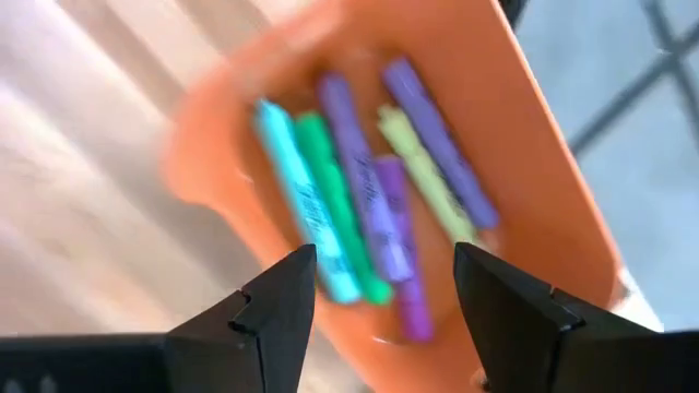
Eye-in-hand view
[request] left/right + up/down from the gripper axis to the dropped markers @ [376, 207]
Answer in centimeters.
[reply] right by 0.1, then down by 2.1
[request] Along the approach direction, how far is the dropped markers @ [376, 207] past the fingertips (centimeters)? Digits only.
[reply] 8.9
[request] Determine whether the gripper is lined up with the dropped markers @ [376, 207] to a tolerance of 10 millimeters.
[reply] No
